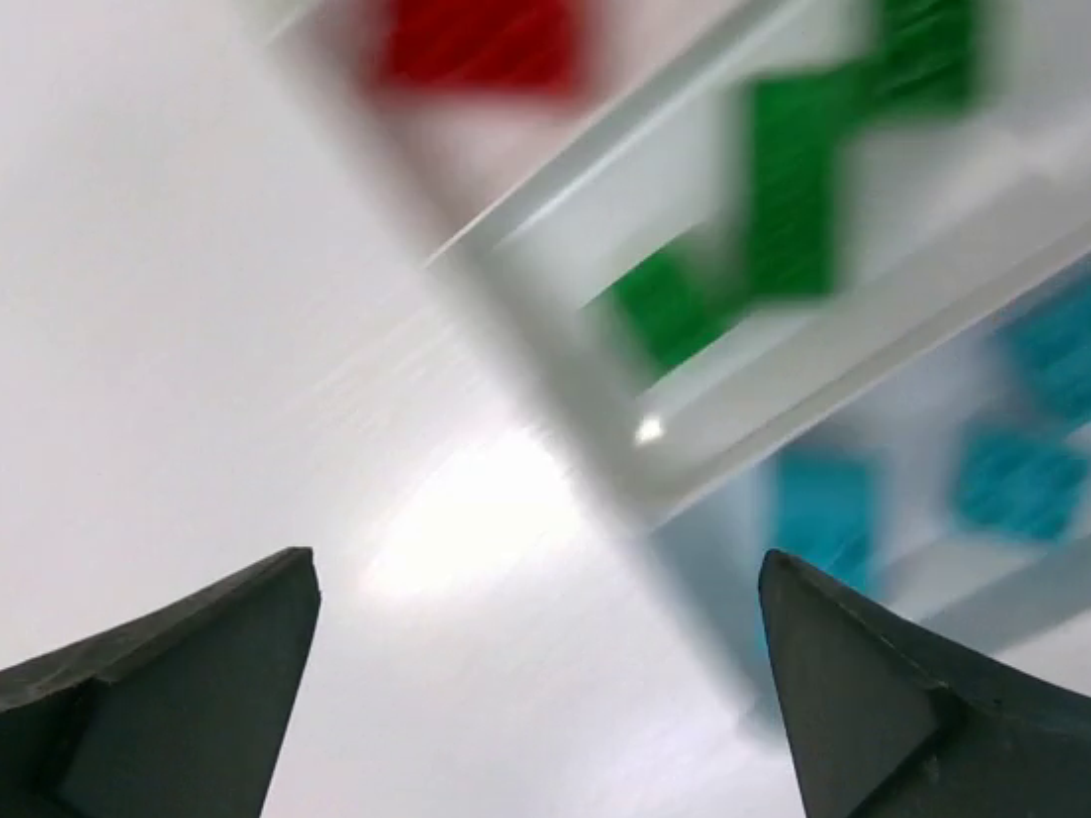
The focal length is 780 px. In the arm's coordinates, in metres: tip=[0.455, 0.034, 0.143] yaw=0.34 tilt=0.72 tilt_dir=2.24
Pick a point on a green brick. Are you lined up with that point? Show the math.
Green brick: at (800, 117)
Where the gripper would land if lowered vertically: (648, 459)
Offset right in the image ≈ 0.043 m
Offset up in the image ≈ 0.101 m
Image right, in the arm's axes = (cos(yaw), sin(yaw)) = (cos(0.34), sin(0.34)) = (0.943, 0.333)
Image up, in the arm's axes = (-sin(yaw), cos(yaw)) = (-0.333, 0.943)
Move = offset right · image right + offset up · image up = 0.043 · (0.943, 0.333) + 0.101 · (-0.333, 0.943) = (0.007, 0.110) m
New position = tip + move = (0.455, 0.034) + (0.007, 0.110) = (0.462, 0.144) m
Distance to move = √(0.007² + 0.110²) = 0.110 m
Lined up (within 0.02 m)? 0.110 ≥ 0.02, so no
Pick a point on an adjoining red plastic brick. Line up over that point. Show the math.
Adjoining red plastic brick: at (444, 44)
Where the gripper would land if lowered vertically: (648, 459)
Offset right in the image ≈ -0.057 m
Offset up in the image ≈ 0.125 m
Image right, in the arm's axes = (cos(yaw), sin(yaw)) = (cos(0.34), sin(0.34)) = (0.943, 0.333)
Image up, in the arm's axes = (-sin(yaw), cos(yaw)) = (-0.333, 0.943)
Move = offset right · image right + offset up · image up = -0.057 · (0.943, 0.333) + 0.125 · (-0.333, 0.943) = (-0.095, 0.099) m
New position = tip + move = (0.455, 0.034) + (-0.095, 0.099) = (0.360, 0.133) m
Distance to move = √((-0.095)² + 0.099²) = 0.137 m
Lined up before moving (within 0.02 m)? 0.137 ≥ 0.02, so no
